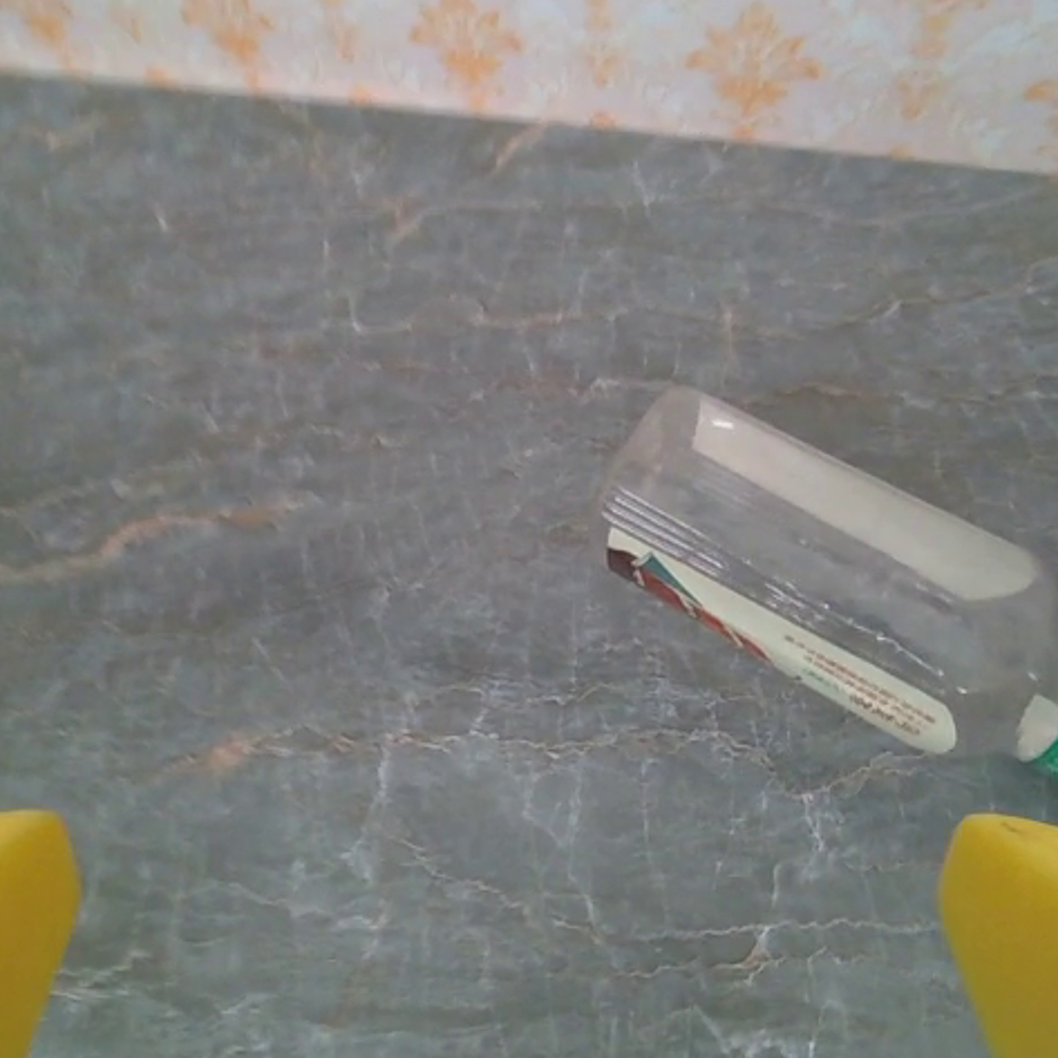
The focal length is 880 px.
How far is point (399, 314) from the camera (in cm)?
40.6
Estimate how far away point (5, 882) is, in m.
0.082
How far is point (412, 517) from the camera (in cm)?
35.7
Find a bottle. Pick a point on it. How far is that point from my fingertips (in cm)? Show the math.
Where the fingertips would meet: at (509, 856), depth: about 9.3 cm
Bottle: at (902, 611), depth: about 25.0 cm
Ahead = object depth - fingertip depth = 25.0 - 9.3 = 15.7 cm
Right of the fingertips: about 11.3 cm
Down from the fingertips: about -1.1 cm
Straight-line distance = sqrt(ahead^2 + right^2 + down^2) = sqrt(15.7^2 + 11.3^2 + (-1.1)^2) = 19.4 cm
